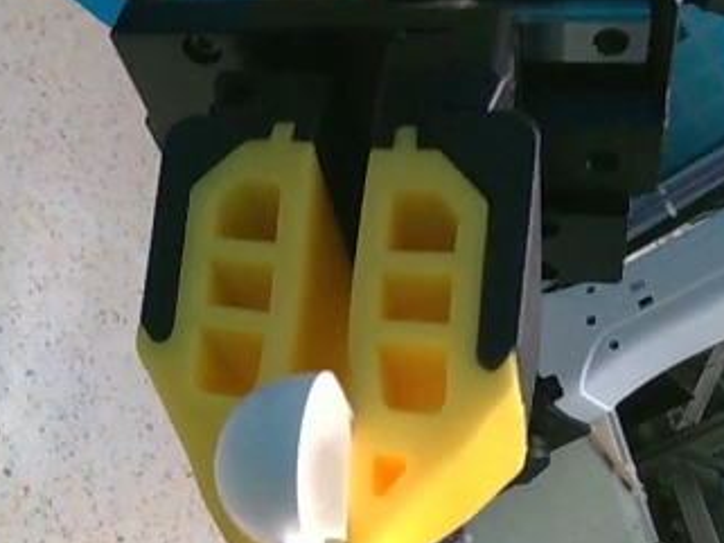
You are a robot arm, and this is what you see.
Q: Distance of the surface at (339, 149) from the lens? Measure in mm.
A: Around 150 millimetres.
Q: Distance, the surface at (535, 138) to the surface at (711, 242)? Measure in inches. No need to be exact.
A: Around 14 inches.
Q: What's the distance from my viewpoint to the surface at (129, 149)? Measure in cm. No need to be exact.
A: Around 54 centimetres.
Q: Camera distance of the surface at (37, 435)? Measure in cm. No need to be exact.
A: Around 37 centimetres.
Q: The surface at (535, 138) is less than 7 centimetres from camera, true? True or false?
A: False.
